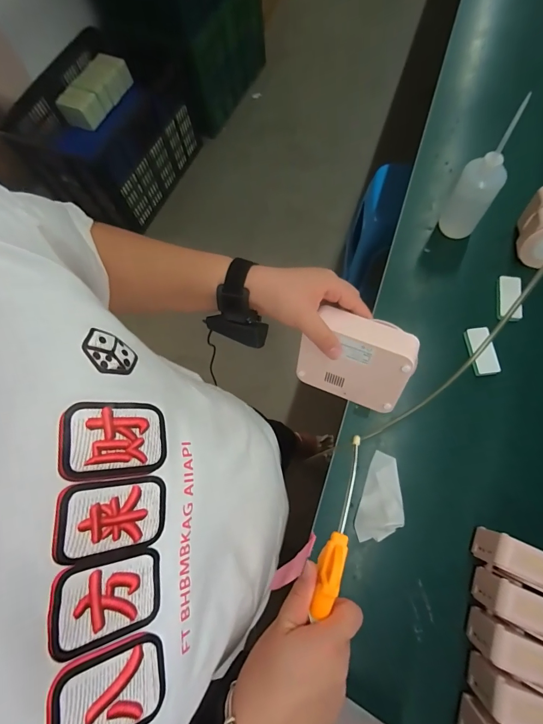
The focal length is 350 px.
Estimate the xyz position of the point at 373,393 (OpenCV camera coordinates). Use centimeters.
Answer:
(12.3, 3.9, 41.5)

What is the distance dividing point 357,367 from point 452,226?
50.0 cm

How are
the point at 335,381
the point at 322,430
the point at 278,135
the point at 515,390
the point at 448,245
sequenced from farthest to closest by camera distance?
the point at 278,135
the point at 322,430
the point at 448,245
the point at 515,390
the point at 335,381

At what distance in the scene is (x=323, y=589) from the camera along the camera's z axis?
0.29m

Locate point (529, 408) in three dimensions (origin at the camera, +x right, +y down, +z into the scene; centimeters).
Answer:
(48.3, 8.9, 62.8)

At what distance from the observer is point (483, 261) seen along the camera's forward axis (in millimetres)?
707

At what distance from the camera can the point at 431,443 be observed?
2.181ft

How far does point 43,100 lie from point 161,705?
1984 millimetres

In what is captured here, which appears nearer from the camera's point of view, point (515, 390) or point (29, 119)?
point (515, 390)

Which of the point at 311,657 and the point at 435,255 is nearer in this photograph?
the point at 311,657

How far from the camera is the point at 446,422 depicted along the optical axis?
2.203 ft

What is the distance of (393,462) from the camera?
1.955ft

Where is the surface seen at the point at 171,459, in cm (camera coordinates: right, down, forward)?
(-6.1, 6.1, 22.1)

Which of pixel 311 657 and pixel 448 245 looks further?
pixel 448 245

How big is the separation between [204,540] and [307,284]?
26.4 cm

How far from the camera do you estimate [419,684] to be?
1.616ft

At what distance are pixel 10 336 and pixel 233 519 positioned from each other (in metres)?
0.20

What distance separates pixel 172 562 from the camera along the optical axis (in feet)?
0.70

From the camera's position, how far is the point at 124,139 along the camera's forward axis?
158.4 cm

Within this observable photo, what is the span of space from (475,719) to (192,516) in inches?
20.76

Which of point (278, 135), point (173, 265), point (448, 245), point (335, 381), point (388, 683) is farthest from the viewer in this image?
point (278, 135)

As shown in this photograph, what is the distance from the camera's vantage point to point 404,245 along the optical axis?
0.80 meters

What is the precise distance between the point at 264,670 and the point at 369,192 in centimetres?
129.5
